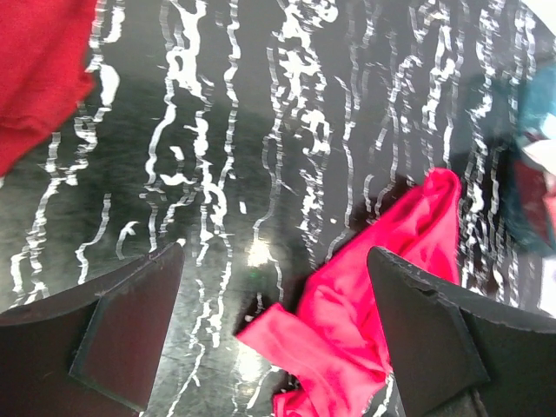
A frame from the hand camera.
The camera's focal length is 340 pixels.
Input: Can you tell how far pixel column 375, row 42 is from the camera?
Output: It's 374 millimetres away.
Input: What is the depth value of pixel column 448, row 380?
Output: 81 millimetres, roughly.
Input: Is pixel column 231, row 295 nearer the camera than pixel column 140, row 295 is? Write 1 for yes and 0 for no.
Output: 0
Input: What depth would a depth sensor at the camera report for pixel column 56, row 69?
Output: It's 197 millimetres away.
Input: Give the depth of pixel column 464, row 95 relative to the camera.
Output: That's 476 millimetres.
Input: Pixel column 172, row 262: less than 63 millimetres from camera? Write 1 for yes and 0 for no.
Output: 0
